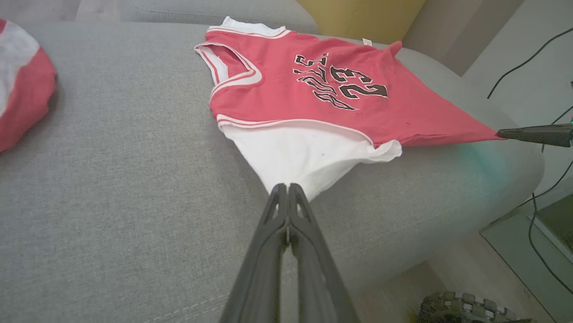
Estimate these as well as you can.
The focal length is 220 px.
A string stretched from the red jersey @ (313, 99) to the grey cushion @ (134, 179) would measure 22.0 cm.
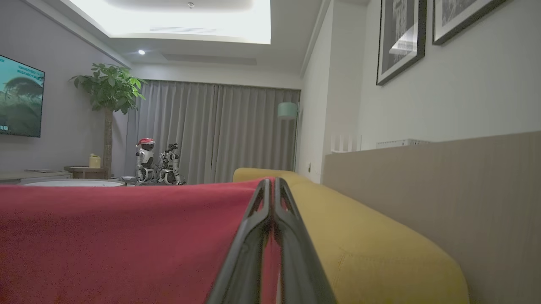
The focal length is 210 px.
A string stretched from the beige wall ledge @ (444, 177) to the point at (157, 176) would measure 354.6 cm.
